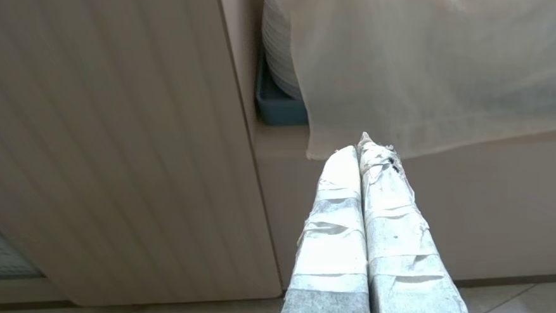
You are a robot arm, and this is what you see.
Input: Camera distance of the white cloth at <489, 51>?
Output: 19.0 inches
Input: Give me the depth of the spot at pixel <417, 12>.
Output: 18.3 inches
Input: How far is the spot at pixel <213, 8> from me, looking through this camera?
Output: 15.8 inches
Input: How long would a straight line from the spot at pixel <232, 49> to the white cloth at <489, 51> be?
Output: 12.2 inches
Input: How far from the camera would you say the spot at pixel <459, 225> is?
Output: 25.0 inches
